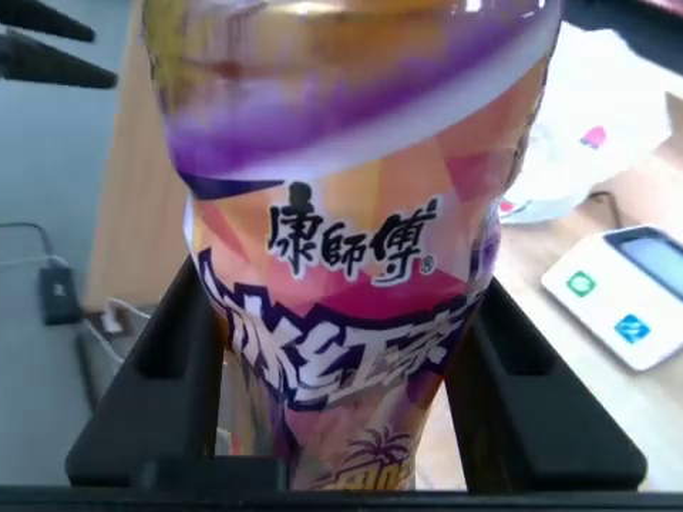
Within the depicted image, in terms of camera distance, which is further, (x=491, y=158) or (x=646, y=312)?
(x=646, y=312)

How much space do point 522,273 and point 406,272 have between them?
1.300ft

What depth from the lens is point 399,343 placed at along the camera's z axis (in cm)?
8.0

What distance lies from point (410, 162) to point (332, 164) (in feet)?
0.034

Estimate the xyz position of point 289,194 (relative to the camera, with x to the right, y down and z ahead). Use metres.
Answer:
(-0.007, -0.008, 0.063)

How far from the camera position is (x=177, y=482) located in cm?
5.9

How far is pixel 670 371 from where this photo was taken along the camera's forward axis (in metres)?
0.423

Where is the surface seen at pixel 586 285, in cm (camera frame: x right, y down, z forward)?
(18.9, 2.3, 38.1)

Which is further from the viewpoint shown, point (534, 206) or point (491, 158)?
point (534, 206)

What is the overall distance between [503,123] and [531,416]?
0.145ft

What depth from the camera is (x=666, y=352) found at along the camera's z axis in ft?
1.168

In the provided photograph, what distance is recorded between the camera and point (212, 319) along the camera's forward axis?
0.089m

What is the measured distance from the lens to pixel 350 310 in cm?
7.3

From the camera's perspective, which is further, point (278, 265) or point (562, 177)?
point (562, 177)

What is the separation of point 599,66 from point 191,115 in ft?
1.993

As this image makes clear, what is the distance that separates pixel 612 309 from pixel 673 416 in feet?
0.311

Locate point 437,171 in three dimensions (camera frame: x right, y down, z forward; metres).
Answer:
(0.013, -0.011, 0.064)

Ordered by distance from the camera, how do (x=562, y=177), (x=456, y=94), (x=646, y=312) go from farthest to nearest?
(x=562, y=177), (x=646, y=312), (x=456, y=94)

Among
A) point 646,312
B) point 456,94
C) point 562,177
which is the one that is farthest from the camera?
point 562,177

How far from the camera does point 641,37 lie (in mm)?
1959

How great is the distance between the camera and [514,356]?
0.294 feet

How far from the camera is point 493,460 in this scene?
7.9cm
